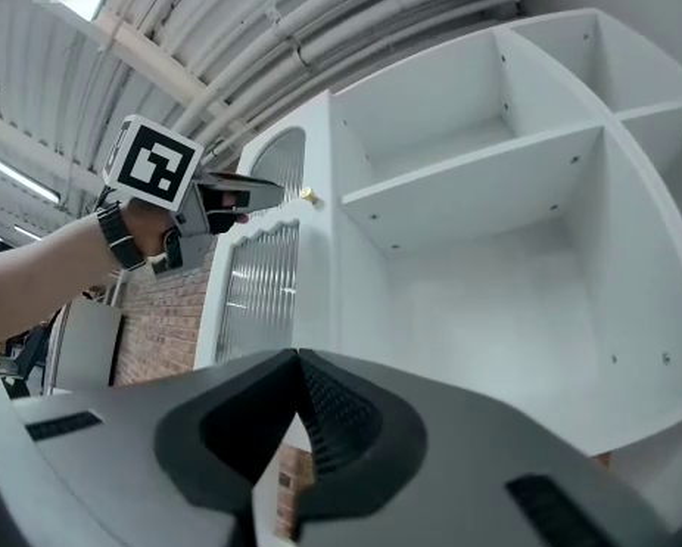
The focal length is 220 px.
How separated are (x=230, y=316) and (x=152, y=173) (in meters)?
0.279

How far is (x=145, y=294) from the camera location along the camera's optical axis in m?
1.419

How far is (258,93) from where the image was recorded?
843 mm

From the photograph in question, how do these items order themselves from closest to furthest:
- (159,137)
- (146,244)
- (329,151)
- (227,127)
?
(159,137) < (146,244) < (329,151) < (227,127)

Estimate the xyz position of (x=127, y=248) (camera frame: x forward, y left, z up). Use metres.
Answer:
(0.159, 0.210, 0.019)

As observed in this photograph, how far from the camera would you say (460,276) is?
43.3cm

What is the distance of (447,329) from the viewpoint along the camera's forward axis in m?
0.419

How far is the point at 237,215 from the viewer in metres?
0.260

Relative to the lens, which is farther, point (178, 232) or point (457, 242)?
point (457, 242)

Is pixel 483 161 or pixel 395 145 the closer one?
pixel 483 161

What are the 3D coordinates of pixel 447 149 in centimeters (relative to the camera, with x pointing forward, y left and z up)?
(50.8, -28.5, 30.8)

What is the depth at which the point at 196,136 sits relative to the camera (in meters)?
1.085

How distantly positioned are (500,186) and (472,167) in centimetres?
7.3

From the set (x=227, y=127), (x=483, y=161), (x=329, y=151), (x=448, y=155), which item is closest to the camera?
(x=483, y=161)

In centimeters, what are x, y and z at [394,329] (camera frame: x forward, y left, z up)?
(45.9, -10.9, -11.5)

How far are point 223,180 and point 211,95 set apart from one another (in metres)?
1.147

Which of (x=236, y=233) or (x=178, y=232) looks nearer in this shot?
(x=178, y=232)

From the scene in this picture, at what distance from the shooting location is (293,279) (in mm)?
311

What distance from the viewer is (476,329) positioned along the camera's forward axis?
39.5 cm

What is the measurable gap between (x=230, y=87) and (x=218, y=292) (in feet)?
3.758

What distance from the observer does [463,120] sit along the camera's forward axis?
47.5 centimetres

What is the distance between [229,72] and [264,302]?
3.741 ft

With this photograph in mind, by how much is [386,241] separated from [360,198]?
14.3 centimetres
